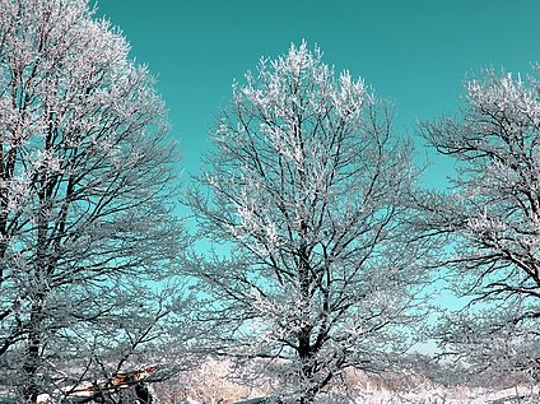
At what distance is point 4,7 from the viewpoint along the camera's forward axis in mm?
18034

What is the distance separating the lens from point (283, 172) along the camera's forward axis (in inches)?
718

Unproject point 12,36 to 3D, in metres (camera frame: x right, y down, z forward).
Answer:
(-5.99, -3.85, 18.05)

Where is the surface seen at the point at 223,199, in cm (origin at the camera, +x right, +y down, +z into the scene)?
(-111, -4, 1784)

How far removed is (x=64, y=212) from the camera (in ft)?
59.1

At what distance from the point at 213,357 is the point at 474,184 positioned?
7856 millimetres

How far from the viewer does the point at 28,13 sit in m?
18.3

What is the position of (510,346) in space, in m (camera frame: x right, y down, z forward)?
(5.65, 3.39, 15.66)

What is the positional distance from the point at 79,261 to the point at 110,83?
186 inches

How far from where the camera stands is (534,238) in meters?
15.7

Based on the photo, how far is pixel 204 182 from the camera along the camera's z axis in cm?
1826

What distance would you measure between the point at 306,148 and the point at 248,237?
289 cm

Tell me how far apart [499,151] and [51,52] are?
1141 cm

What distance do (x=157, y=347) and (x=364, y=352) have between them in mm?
5051

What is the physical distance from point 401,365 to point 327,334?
1.99m

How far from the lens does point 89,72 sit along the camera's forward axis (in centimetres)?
1832

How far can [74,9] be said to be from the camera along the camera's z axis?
1854 cm

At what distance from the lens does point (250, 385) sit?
16877mm
